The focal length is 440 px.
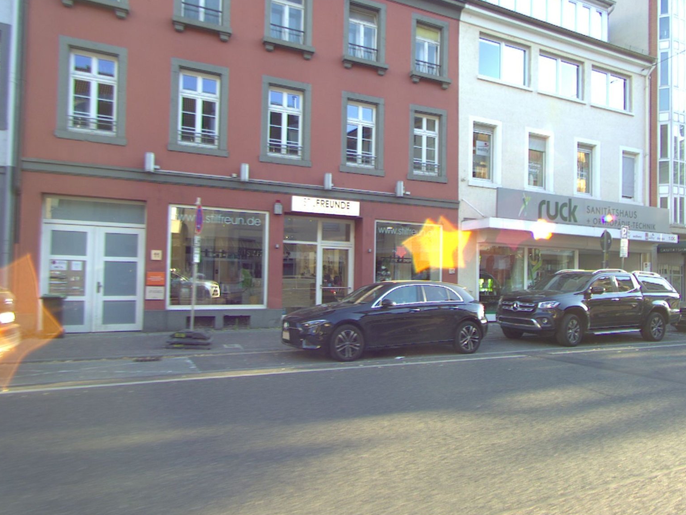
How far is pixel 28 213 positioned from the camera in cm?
947

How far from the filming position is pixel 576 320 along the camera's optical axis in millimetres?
10596

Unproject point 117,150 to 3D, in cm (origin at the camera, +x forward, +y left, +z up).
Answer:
(1028, 533, 244)

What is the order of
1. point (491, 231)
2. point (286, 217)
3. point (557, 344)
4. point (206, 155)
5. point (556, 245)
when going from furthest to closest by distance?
point (556, 245) → point (491, 231) → point (286, 217) → point (206, 155) → point (557, 344)

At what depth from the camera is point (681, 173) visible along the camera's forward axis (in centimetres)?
1888

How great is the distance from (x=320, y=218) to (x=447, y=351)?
526 centimetres

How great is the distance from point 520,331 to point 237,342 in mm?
6771

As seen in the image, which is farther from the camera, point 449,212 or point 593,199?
point 593,199

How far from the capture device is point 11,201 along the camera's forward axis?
368 inches

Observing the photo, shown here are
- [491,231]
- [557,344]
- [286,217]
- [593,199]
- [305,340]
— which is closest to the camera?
[305,340]

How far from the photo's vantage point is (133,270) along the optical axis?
34.9 ft

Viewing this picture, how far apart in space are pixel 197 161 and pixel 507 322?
8592 mm

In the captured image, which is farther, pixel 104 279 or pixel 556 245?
pixel 556 245

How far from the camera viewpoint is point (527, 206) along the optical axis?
46.0ft

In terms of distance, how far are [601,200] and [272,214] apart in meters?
13.1

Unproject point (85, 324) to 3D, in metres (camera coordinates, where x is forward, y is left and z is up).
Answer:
(10.20, 6.06, -1.52)

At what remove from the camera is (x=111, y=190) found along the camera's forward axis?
33.5 ft

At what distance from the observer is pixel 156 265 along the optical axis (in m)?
10.6

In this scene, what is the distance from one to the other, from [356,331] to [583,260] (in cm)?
1602

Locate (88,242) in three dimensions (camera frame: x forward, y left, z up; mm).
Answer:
(10255, 5997, 347)

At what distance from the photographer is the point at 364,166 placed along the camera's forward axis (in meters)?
13.3

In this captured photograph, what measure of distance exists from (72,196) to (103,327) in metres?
3.01
